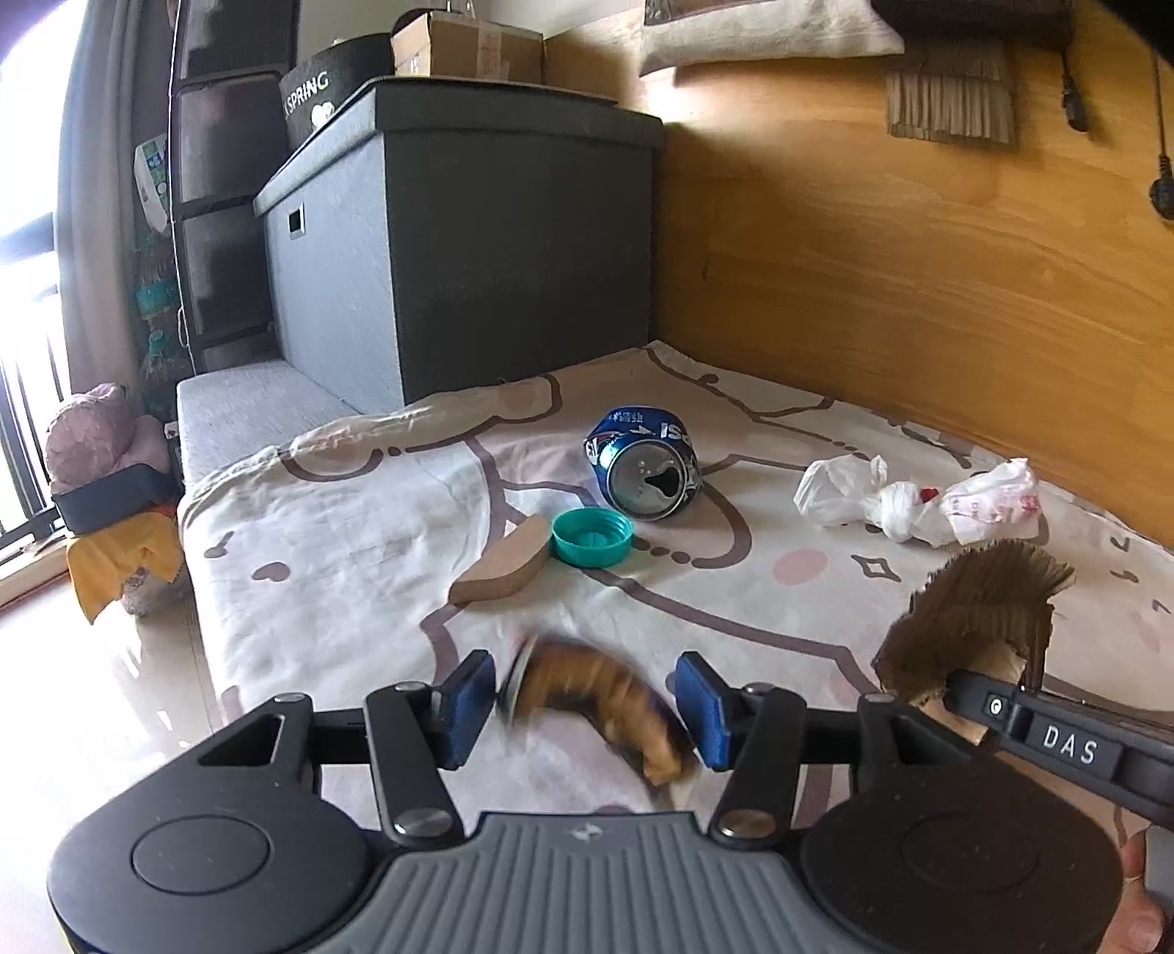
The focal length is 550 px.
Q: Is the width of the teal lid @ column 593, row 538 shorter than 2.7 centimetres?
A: No.
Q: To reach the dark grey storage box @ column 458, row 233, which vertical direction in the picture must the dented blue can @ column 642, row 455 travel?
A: Up.
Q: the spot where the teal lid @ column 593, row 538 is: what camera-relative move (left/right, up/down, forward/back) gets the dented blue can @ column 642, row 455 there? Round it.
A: 3 centimetres left, 5 centimetres down and 1 centimetre back.
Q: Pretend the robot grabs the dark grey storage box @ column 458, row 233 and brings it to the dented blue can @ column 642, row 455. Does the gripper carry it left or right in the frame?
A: Right.
